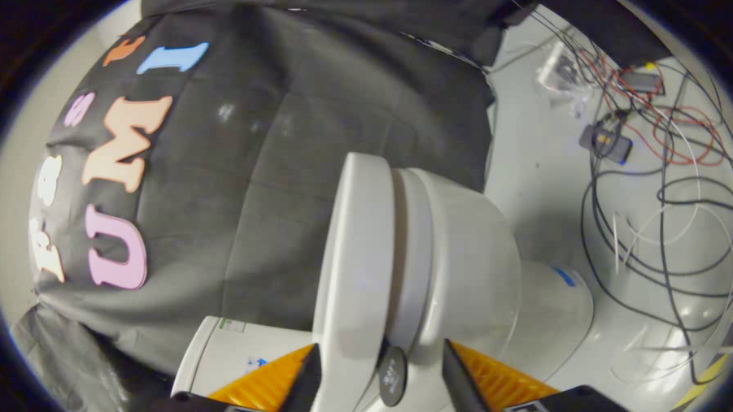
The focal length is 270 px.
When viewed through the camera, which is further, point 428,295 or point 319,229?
point 319,229

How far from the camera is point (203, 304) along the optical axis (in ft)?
2.22

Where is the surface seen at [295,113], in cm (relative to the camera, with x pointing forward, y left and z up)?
(75.0, 21.5, 32.8)

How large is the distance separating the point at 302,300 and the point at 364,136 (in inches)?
23.11

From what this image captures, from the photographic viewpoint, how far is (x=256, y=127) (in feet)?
2.38

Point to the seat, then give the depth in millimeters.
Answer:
(413, 250), 197 millimeters

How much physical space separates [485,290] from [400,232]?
0.294ft

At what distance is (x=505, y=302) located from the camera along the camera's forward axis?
0.646 feet

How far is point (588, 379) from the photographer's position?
0.795 feet

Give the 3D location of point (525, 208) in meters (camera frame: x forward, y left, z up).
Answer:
(0.596, -0.404, 0.006)

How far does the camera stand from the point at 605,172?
0.38m

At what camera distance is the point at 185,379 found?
0.979ft

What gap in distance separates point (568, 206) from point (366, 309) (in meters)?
0.54

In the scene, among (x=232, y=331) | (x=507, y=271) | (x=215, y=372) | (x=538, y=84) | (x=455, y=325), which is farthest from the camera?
(x=538, y=84)

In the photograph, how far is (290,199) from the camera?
2.418ft

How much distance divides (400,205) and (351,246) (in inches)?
2.52

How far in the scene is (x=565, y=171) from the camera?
49.3 cm

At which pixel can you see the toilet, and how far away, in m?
(460,266), 0.192 m

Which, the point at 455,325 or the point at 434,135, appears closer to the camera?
the point at 455,325
